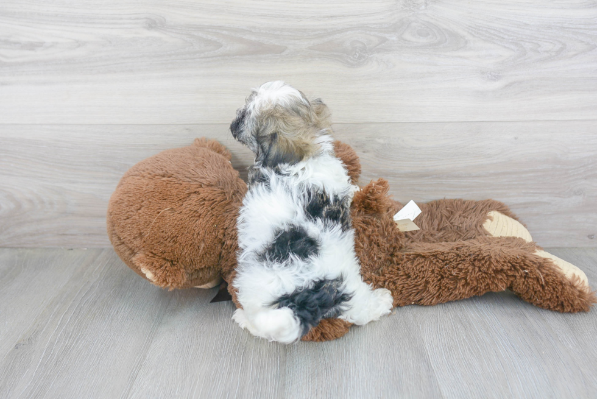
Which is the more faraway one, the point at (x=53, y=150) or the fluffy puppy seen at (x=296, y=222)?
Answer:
The point at (x=53, y=150)
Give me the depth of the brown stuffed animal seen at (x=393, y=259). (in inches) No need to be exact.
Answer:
20in
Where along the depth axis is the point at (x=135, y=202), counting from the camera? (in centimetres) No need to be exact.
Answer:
49cm
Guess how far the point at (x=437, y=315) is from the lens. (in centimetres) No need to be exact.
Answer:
51cm
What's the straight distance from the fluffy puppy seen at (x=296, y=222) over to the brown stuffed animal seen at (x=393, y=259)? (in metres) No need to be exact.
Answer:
0.14m
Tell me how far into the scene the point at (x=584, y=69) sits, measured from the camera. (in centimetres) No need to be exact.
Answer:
56cm
